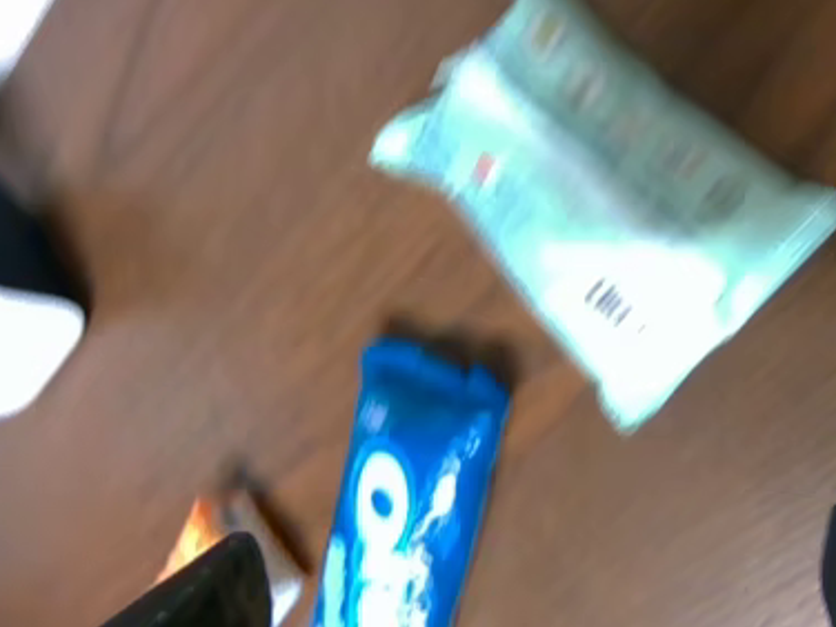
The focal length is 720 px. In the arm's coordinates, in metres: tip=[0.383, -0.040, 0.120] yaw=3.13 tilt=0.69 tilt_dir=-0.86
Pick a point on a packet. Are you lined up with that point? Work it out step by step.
Packet: pixel (610, 187)
Going straight down, the gripper lands at: (741, 465)
Offset right in the picture: about -0.032 m
Offset up in the picture: about 0.080 m
Picture right, in the arm's axes = (cos(yaw), sin(yaw)) = (cos(3.13), sin(3.13)) = (-1.000, 0.012)
Picture up, in the arm's axes = (-sin(yaw), cos(yaw)) = (-0.012, -1.000)
Move = offset right * picture right + offset up * picture up = -0.032 * (-1.000, 0.012) + 0.080 * (-0.012, -1.000) = (0.031, -0.080) m
Target = tip + move = (0.383, -0.040) + (0.031, -0.080) = (0.414, -0.120) m
Distance to move = sqrt(0.031^2 + (-0.080)^2) = 0.086 m
Lined up (within 0.02 m)? 0.086 >= 0.02, so no
